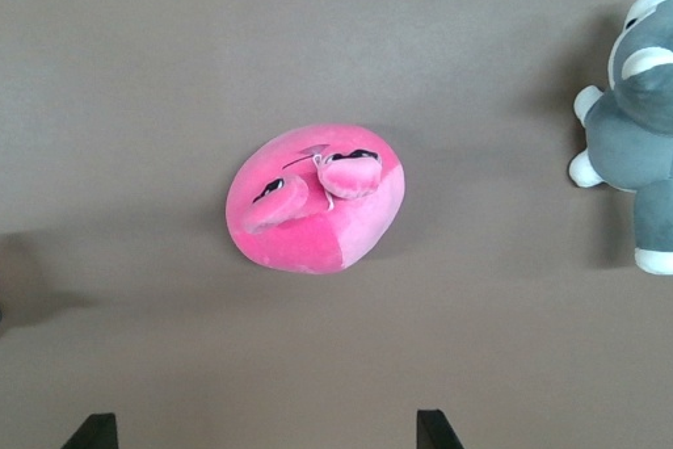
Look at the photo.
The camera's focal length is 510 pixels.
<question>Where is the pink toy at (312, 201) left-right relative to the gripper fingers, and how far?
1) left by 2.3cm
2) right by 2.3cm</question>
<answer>2</answer>
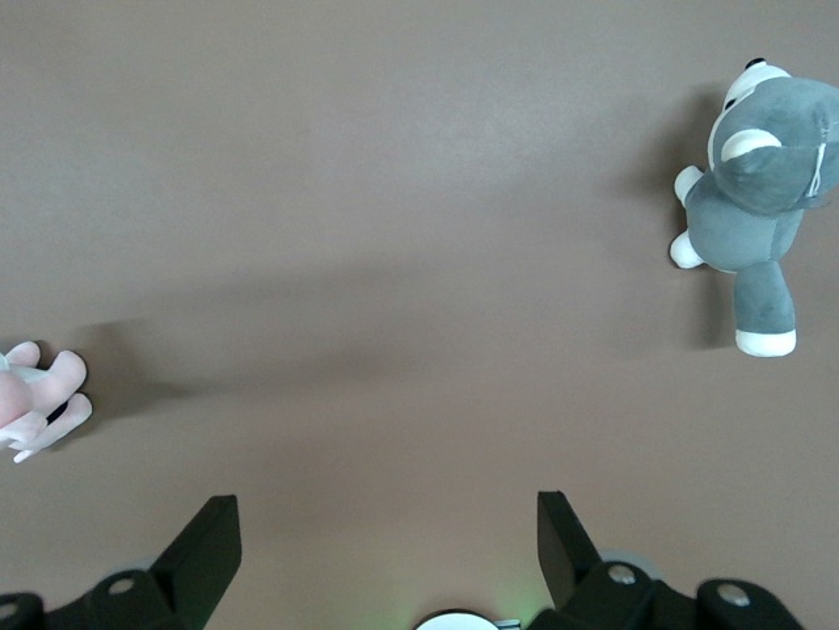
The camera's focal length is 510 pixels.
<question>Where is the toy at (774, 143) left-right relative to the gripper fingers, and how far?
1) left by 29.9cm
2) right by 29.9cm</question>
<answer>2</answer>
